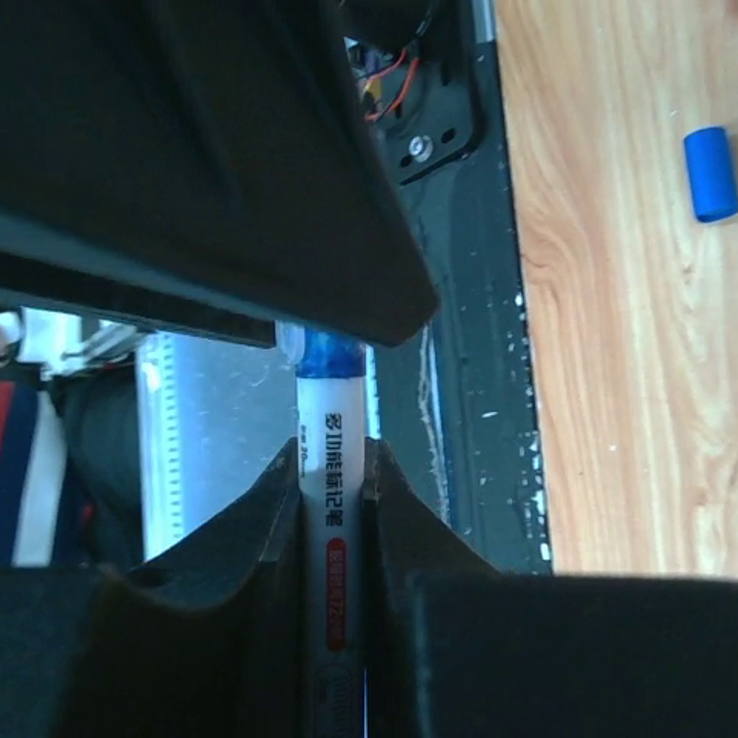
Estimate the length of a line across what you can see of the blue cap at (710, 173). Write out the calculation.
Physical size ≈ 3.3 cm
Edge pixels: (703, 130), (719, 219)
Size in pixels = sqrt((719 - 703)^2 + (219 - 130)^2) = 90 px
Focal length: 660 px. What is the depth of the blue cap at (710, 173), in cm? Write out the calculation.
Distance from the camera = focal length * physical size / size in pixels = 660 * 3.3 / 90 = 24.2 cm
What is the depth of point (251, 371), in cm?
54.2
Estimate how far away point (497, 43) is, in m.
0.334
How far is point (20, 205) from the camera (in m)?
0.063
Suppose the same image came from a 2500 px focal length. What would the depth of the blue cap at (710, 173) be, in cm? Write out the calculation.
Distance from the camera = focal length * physical size / size in pixels = 2500 * 3.3 / 90 = 91.7 cm
